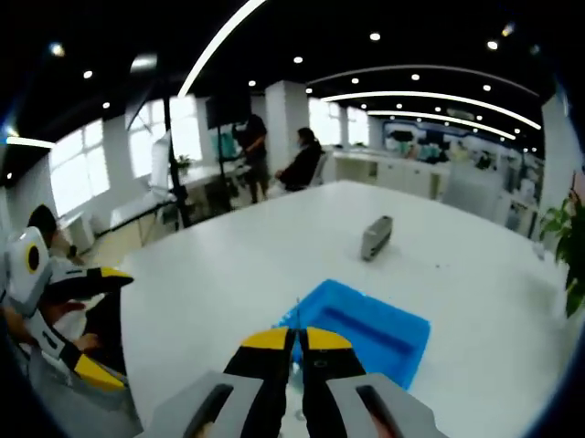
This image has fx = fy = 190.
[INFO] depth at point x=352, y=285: 34.2 cm
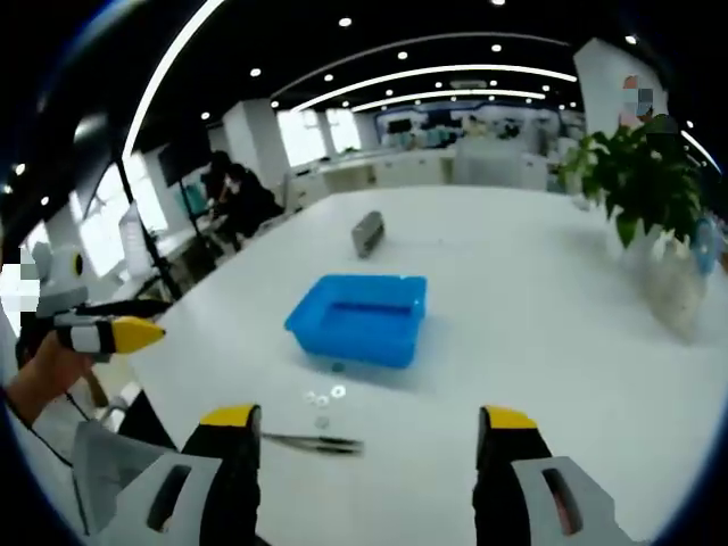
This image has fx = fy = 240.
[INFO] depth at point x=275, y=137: 321.0 cm
